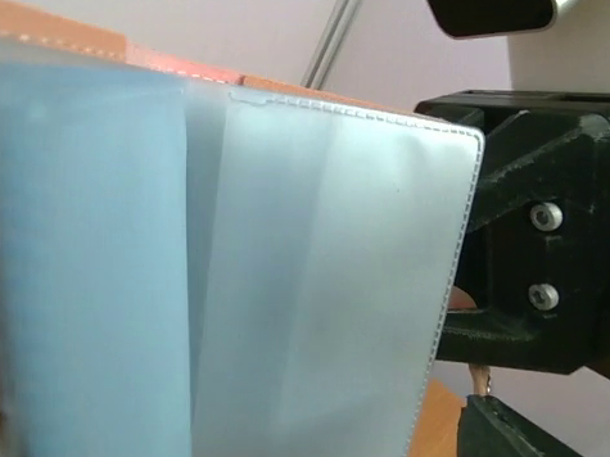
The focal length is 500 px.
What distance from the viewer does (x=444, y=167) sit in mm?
91

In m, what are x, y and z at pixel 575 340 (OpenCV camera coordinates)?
(0.069, 0.029, 0.128)

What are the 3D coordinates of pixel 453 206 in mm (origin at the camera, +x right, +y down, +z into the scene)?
(26, -4, 90)

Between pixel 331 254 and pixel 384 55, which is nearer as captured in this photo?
pixel 331 254

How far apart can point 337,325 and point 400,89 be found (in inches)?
31.18

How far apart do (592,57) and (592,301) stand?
6.4 cm

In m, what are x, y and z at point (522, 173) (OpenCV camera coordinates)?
(0.047, -0.012, 0.112)

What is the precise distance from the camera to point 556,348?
0.422 ft

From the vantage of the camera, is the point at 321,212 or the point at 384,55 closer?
the point at 321,212

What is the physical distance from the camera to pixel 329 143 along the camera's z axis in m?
0.082

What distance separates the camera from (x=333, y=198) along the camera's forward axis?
0.274 feet

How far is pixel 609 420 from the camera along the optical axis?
2.302ft

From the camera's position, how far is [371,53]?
0.852 m

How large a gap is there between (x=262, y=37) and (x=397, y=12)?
22.6cm

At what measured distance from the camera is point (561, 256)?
0.389ft

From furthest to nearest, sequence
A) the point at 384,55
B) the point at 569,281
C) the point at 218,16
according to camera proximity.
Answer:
1. the point at 384,55
2. the point at 218,16
3. the point at 569,281

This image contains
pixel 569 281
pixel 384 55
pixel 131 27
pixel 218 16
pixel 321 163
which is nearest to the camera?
pixel 321 163

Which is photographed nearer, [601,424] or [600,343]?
[600,343]

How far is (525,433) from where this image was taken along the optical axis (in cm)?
7.7

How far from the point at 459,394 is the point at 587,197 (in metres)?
0.743

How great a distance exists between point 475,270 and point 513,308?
0.63 inches

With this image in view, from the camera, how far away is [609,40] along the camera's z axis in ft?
0.426

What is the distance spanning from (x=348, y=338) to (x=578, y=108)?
0.256 feet
